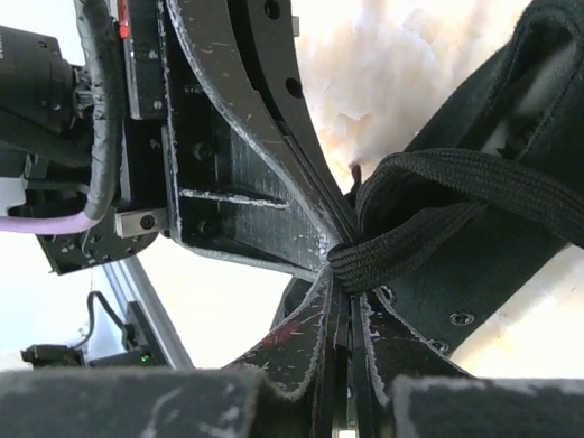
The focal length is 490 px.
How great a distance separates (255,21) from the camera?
0.187 m

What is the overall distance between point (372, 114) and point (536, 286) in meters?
0.120

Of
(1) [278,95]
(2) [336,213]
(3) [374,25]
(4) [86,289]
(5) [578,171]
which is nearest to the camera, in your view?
(5) [578,171]

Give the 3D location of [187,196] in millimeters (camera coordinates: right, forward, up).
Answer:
(-40, 196, 9)

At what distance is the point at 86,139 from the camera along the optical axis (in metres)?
0.258

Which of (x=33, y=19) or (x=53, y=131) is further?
(x=33, y=19)

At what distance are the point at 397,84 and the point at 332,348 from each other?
17.5 cm

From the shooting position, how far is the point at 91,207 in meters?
0.186

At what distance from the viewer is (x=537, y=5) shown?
96mm

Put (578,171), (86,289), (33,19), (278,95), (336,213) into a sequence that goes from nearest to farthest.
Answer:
1. (578,171)
2. (336,213)
3. (278,95)
4. (33,19)
5. (86,289)

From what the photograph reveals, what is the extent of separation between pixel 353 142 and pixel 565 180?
6.32 inches

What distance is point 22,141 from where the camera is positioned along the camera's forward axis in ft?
0.789

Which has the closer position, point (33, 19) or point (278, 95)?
point (278, 95)

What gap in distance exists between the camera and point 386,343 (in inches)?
3.39

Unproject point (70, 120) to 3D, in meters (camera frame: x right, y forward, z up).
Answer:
(-0.106, 0.250, 0.048)

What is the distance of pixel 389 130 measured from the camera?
0.240 m

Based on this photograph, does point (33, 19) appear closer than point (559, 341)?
No

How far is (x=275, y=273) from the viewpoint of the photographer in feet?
1.145

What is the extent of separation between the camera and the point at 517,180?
0.106 m

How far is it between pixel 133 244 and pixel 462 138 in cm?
23.7

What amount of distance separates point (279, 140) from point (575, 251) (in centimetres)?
11.4

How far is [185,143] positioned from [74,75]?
0.308 ft

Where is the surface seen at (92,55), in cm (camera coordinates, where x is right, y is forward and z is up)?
(-5.3, 13.7, 4.4)
